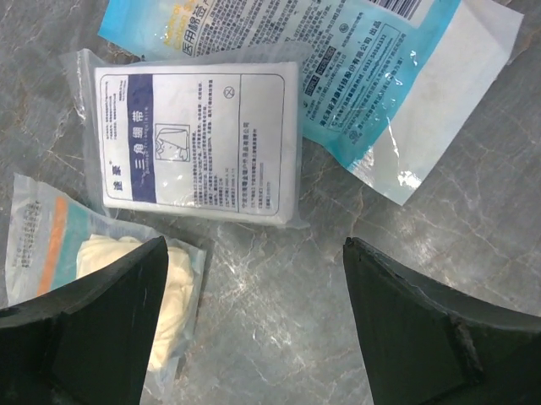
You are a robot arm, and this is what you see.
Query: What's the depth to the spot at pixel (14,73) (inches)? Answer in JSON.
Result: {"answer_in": 7.8}
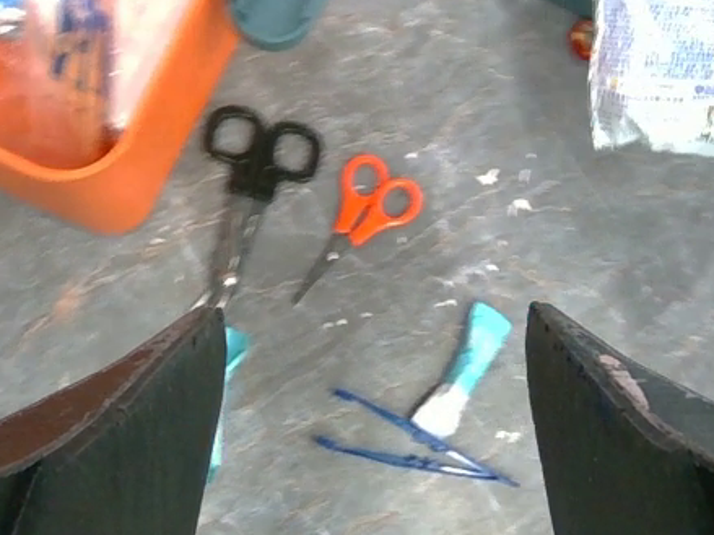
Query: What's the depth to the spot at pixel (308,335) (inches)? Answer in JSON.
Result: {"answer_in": 14.4}
